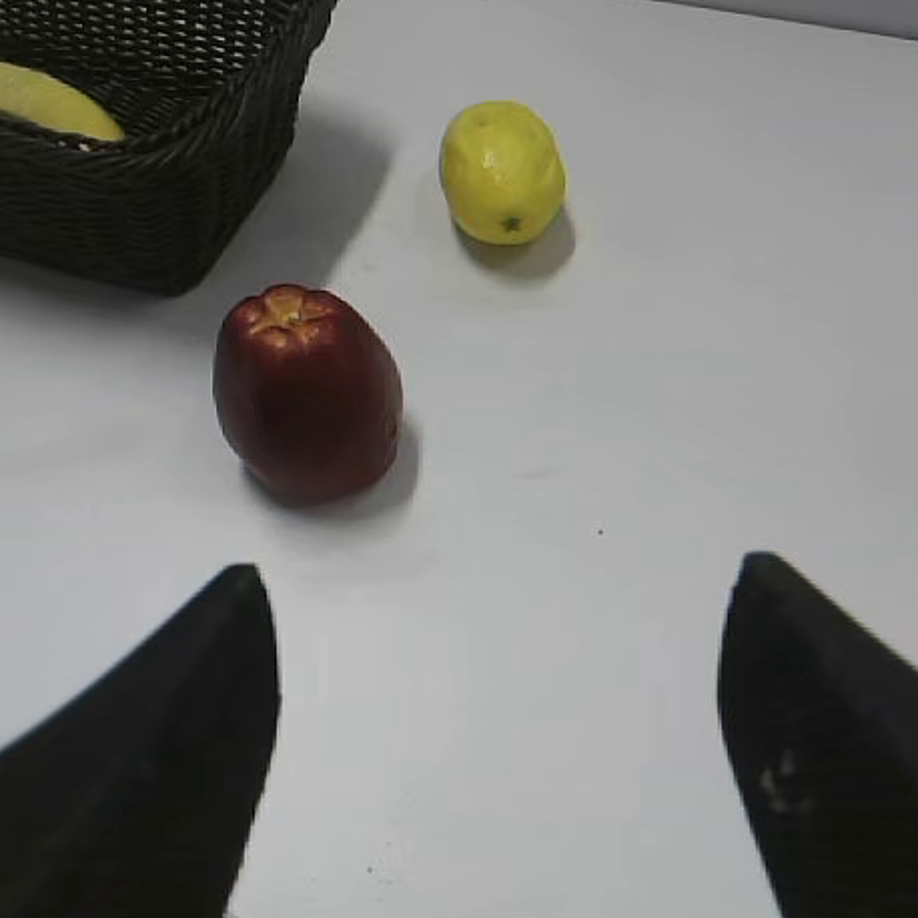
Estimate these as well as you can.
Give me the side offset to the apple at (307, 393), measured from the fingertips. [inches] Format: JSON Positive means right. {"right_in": -2.7}
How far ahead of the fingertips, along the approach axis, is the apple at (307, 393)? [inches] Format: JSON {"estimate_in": 9.6}
